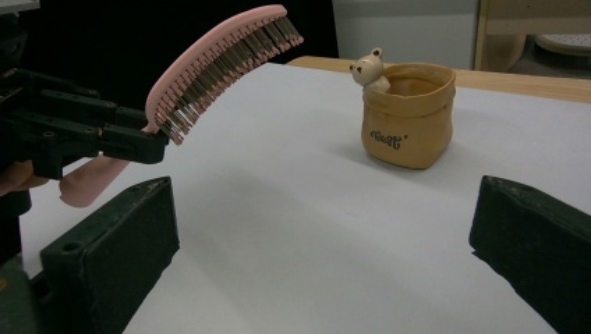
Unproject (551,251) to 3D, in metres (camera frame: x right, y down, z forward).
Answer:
(0.059, 0.020, 0.069)

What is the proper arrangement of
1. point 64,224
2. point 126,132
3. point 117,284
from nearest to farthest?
point 117,284 < point 126,132 < point 64,224

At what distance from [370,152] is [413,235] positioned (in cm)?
10.5

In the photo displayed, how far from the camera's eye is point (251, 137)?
41.5 cm

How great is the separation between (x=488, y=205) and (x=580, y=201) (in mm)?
200

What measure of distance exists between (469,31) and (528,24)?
0.647 ft

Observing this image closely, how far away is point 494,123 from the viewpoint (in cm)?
31.1

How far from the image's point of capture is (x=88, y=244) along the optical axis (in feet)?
0.19

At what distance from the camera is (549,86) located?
0.37 m

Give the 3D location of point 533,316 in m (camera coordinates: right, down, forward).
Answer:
(0.133, 0.084, 0.168)

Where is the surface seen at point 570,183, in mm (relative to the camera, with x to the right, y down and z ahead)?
(211, 13, 230)

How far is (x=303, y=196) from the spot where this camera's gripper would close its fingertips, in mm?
183

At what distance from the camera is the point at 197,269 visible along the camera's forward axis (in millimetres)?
254

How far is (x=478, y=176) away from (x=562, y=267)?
0.710ft

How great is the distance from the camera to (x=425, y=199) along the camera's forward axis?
0.830ft

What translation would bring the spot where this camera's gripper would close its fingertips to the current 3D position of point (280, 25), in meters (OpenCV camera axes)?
(-0.018, -0.096, 0.079)

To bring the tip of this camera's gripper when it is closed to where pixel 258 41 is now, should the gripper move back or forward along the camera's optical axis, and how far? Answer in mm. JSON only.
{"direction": "forward", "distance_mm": 80}

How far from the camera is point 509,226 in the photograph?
0.08 metres

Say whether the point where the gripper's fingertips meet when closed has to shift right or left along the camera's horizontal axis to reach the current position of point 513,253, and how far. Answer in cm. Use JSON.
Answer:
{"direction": "right", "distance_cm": 4.9}

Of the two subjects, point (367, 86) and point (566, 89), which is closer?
point (367, 86)

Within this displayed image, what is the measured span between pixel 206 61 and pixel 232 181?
0.577 ft

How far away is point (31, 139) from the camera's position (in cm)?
18.4

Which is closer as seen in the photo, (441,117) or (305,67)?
(441,117)

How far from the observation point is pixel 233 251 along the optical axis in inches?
10.26

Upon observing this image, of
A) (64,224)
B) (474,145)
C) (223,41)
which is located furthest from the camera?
(64,224)

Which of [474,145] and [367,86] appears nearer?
[367,86]

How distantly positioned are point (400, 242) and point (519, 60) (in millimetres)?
1889
